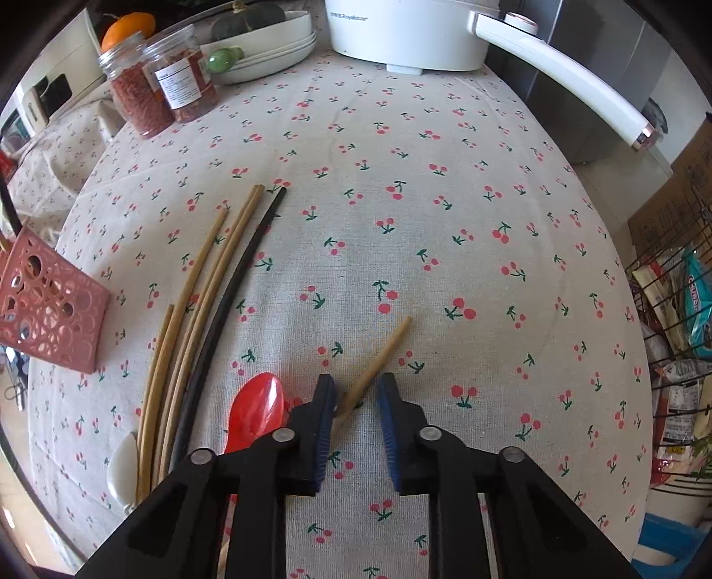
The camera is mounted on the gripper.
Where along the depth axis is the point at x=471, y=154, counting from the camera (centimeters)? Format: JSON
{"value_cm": 18.0}
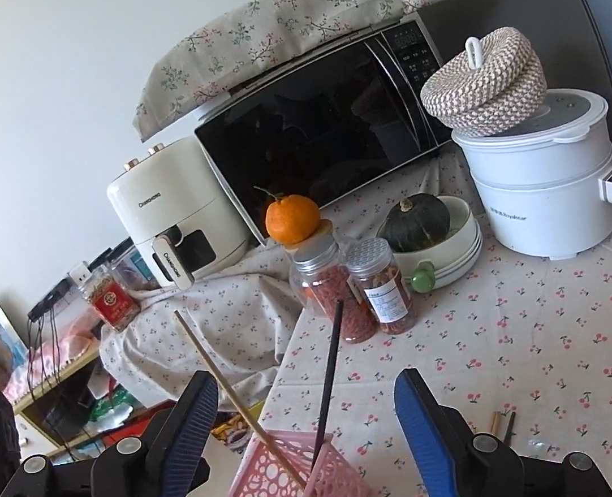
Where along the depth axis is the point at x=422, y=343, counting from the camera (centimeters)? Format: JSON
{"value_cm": 40.4}
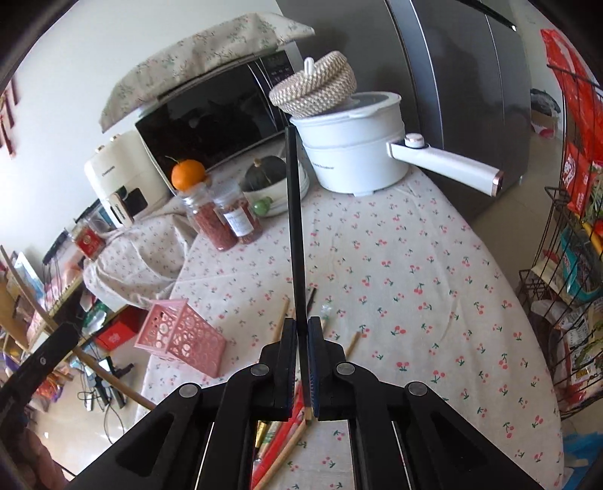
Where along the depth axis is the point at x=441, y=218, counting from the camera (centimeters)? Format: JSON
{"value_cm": 34.0}
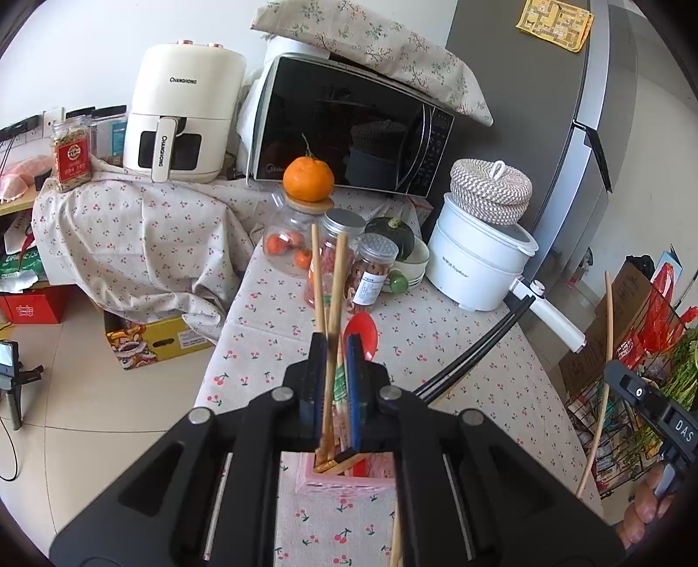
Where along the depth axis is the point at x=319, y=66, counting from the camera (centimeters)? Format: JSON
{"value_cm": 36.8}
